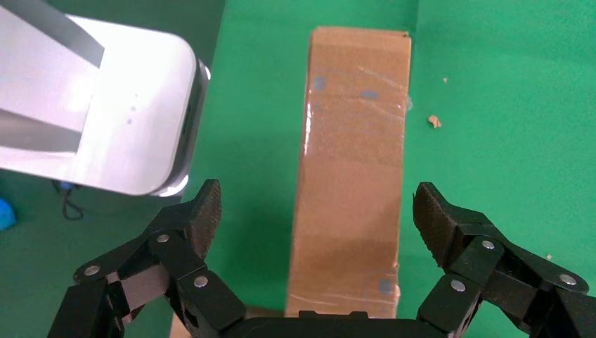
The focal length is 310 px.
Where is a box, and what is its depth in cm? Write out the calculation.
Pixel: (342, 282)
Endpoints: (298, 170), (402, 177)
Apparent size = √((402 - 298)² + (177 - 170)²) = 104 px
Physical size ≈ 4.8 cm
Depth = focal length · physical size / apparent size = 310 · 4.8 / 104 = 14.3 cm
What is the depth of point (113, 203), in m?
1.02
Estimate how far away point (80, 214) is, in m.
1.03
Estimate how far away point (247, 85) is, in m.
0.42
